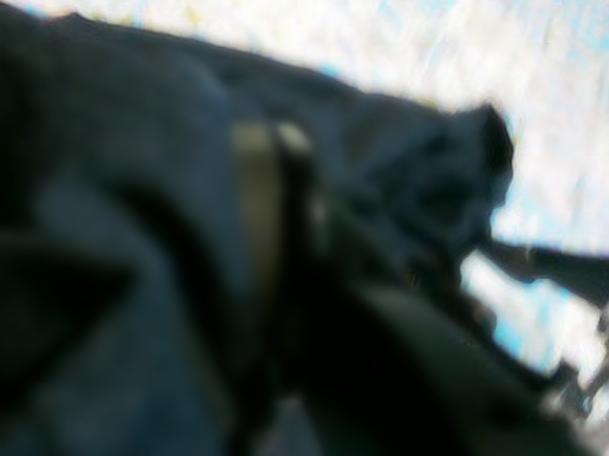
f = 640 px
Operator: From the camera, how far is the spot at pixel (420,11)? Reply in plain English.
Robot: It's 54.6 cm away.
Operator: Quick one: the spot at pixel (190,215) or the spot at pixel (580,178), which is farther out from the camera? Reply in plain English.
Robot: The spot at pixel (580,178), it's more distant.
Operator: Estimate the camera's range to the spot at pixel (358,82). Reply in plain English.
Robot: It's roughly 46.3 cm from the lens.
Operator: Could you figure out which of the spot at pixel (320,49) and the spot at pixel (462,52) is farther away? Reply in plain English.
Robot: It would be the spot at pixel (462,52).
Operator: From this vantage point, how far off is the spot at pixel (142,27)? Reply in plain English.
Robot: It's about 37.1 cm away.
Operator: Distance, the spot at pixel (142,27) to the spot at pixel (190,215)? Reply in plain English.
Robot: About 32.6 cm, straight-line.
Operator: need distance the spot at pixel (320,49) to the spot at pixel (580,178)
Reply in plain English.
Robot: Best guess: 26.3 cm.
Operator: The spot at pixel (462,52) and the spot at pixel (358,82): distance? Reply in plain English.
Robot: Approximately 14.0 cm.
